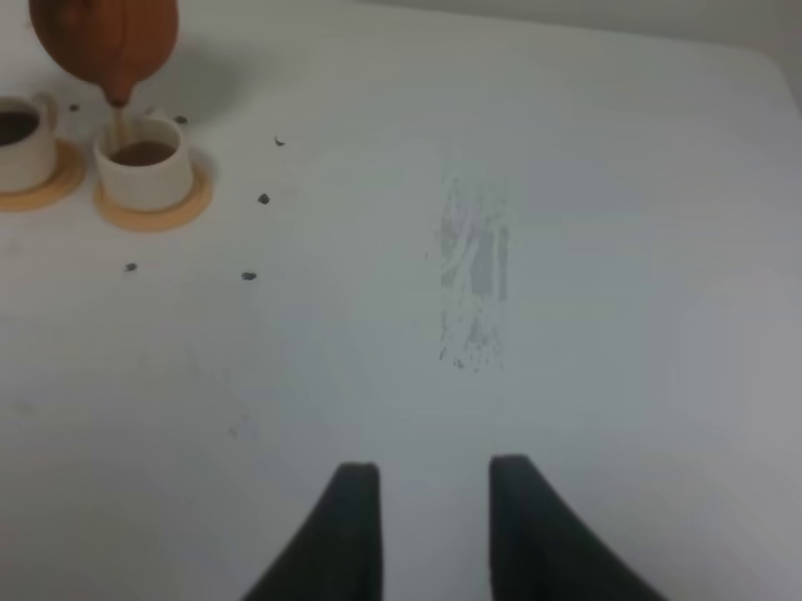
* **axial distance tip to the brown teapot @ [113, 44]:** 356 mm
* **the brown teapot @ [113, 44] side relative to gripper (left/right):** Left
